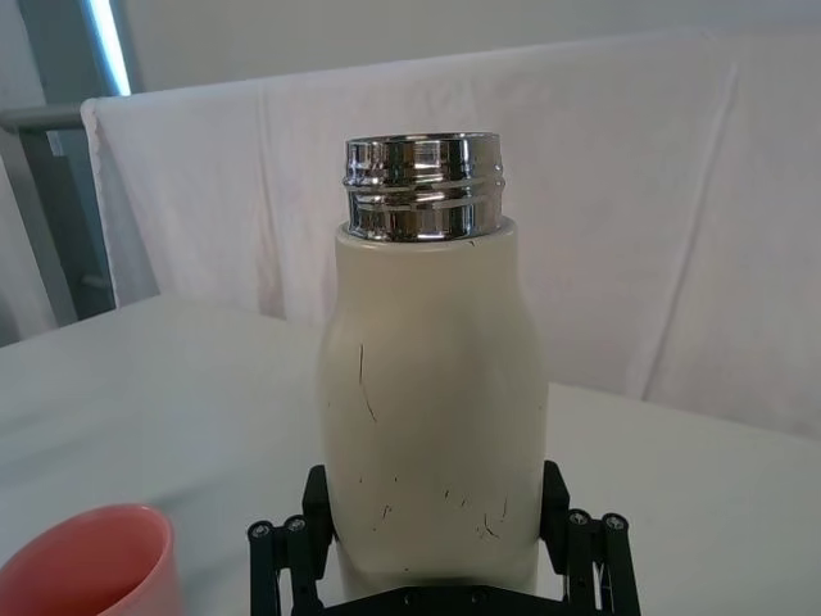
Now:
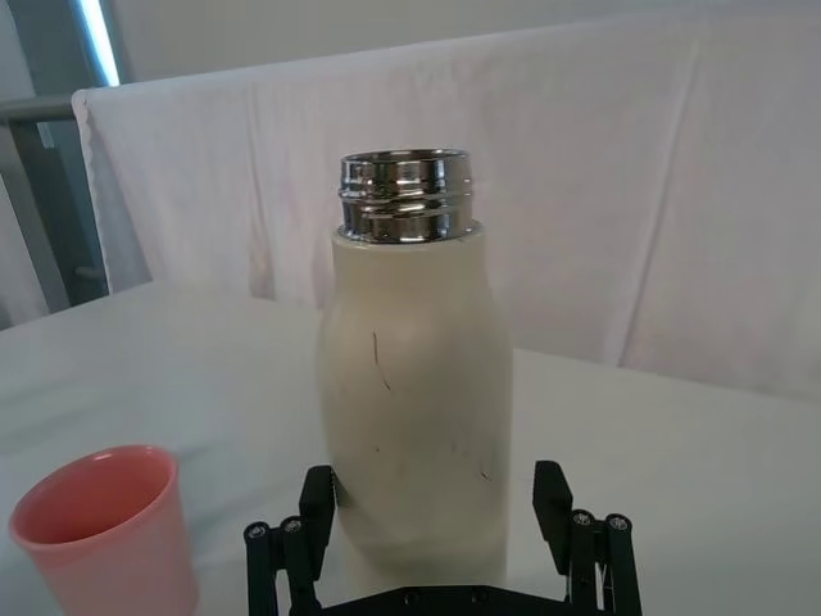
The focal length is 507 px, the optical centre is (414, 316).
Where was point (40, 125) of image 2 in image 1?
[49, 133]
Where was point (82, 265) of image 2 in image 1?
[89, 273]
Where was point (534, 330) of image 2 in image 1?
[554, 357]
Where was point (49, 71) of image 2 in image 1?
[60, 79]
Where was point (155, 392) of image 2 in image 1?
[157, 420]
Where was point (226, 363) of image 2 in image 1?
[232, 389]
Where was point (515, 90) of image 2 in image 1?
[538, 107]
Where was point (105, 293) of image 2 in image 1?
[112, 305]
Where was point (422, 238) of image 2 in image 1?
moved
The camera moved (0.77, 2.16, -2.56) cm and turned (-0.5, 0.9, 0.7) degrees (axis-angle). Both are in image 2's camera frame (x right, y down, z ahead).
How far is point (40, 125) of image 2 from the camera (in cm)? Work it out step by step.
Same point in image 1: (49, 133)
Lens distortion: small
Without the rotation = (49, 133) rotated by (0.5, -0.9, -0.7) degrees = (33, 130)
Disparity in x = 33 − 40 = -7 px, too small to triangulate
Estimated depth ≈ 103.4 cm
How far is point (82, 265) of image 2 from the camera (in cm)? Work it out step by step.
Same point in image 1: (89, 273)
Lens distortion: small
Without the rotation = (89, 273) rotated by (0.5, -0.9, -0.7) degrees = (77, 272)
Disparity in y = 272 − 265 = 7 px, too small to triangulate
Estimated depth ≈ 115.2 cm
